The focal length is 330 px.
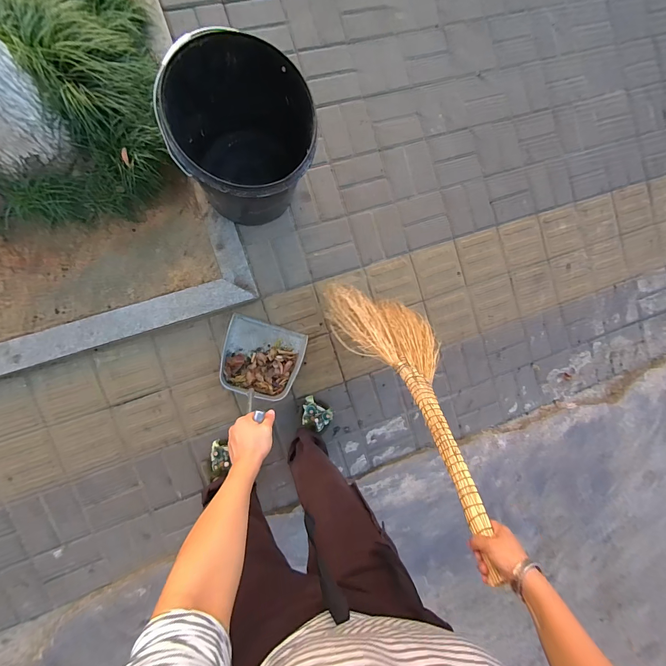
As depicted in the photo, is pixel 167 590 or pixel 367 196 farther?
pixel 367 196

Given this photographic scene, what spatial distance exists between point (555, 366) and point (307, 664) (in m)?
1.55

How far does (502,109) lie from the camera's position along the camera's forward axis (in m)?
1.29

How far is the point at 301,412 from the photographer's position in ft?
4.05

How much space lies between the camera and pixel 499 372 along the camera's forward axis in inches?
54.93

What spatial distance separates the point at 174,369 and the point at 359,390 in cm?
68.1

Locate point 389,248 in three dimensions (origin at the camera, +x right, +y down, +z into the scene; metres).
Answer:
(0.217, -0.328, 1.277)

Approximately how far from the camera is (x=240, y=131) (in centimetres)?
109.7

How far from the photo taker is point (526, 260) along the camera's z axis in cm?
139.7

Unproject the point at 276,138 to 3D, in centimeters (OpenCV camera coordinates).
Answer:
(-18.3, -63.5, 107.9)

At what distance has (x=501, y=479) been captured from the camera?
1359mm

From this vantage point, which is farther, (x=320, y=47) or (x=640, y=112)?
(x=640, y=112)

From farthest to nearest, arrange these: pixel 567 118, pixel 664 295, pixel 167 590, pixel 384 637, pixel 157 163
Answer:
pixel 664 295, pixel 567 118, pixel 157 163, pixel 167 590, pixel 384 637

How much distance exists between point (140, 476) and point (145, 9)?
154.1cm

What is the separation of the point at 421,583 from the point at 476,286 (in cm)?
120.1

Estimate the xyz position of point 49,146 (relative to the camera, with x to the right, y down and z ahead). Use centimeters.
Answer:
(-77.9, -51.3, 90.7)

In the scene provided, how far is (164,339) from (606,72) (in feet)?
6.87

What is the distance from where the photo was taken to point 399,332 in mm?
970

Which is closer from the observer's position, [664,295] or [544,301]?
[544,301]

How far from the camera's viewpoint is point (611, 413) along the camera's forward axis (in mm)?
1462

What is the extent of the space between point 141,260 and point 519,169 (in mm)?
1501

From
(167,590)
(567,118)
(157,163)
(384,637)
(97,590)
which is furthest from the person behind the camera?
(567,118)

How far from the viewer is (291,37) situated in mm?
1167
